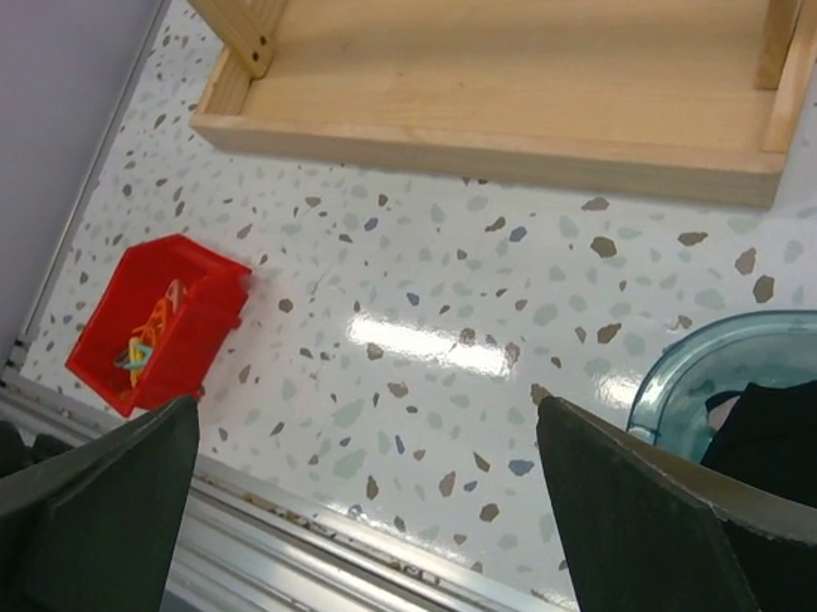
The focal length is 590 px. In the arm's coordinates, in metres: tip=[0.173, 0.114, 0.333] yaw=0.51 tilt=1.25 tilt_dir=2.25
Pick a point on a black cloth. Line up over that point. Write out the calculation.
Black cloth: at (775, 442)
Where the gripper would land: (578, 491)
Offset right in the picture ~ 0.117 m
Offset up in the picture ~ 0.016 m
Picture right, in the arm's axes = (cos(yaw), sin(yaw)) = (cos(0.51), sin(0.51)) = (0.873, 0.488)
Picture up, in the arm's axes = (-sin(yaw), cos(yaw)) = (-0.488, 0.873)
Move = offset right * picture right + offset up * picture up = 0.117 * (0.873, 0.488) + 0.016 * (-0.488, 0.873) = (0.094, 0.071) m
New position = tip + move = (0.173, 0.114) + (0.094, 0.071) = (0.267, 0.185) m
Length of the move = sqrt(0.094**2 + 0.071**2) = 0.118 m
Lined up before the move (within 0.02 m)? 0.118 >= 0.02, so no
